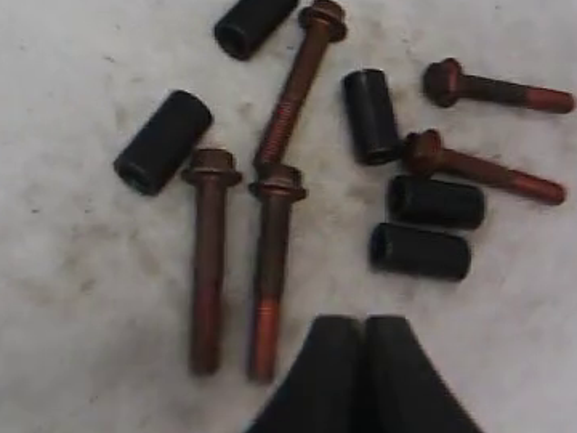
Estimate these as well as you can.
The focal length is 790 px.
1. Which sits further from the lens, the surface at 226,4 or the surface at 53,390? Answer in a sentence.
When the surface at 53,390 and the surface at 226,4 are compared by camera distance, the farther is the surface at 226,4.
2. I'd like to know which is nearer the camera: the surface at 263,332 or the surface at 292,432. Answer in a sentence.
When the surface at 263,332 and the surface at 292,432 are compared by distance to the camera, the closer is the surface at 292,432.
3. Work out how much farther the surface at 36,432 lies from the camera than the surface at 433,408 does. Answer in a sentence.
Along the depth axis, the surface at 36,432 lies beyond the surface at 433,408 by 14.1 cm.
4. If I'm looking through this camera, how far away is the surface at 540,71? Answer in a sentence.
The distance from the camera to the surface at 540,71 is 31.8 cm.
